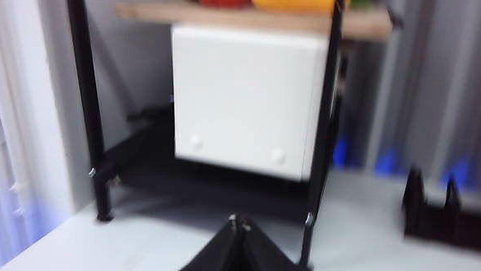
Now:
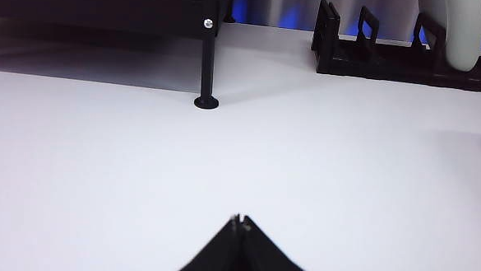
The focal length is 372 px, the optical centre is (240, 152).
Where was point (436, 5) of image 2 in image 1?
out of view
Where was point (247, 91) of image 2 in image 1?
[339, 255]
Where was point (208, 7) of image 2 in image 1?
[310, 206]
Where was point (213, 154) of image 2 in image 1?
out of view
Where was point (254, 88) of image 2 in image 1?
[345, 251]
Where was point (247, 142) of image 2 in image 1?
out of view
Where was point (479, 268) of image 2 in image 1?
out of view
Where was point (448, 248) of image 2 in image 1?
out of view
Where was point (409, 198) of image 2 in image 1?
out of view
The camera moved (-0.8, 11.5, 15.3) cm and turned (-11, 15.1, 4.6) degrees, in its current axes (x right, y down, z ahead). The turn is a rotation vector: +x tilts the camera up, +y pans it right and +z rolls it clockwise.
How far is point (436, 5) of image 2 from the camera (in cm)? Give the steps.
In image 1: out of view, so can't triangulate
Depth ≈ 51.7 cm
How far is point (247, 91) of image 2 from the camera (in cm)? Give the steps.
In image 1: (339, 255)
Lens distortion: small
Without the rotation = (339, 255) rotated by (11, -15.1, -4.6) degrees = (242, 175)
Disparity in y = 175 - 91 = 84 px
Pixels from centre = 175 - 152 = 23 px
Depth = (focal length * move down - pixels from centre * move ahead) / disparity = (372 * 11.5 - 23 * 15.3) / 84 = (4278 - 351.9) / 84 = 3926.1 / 84 = 46.7 cm
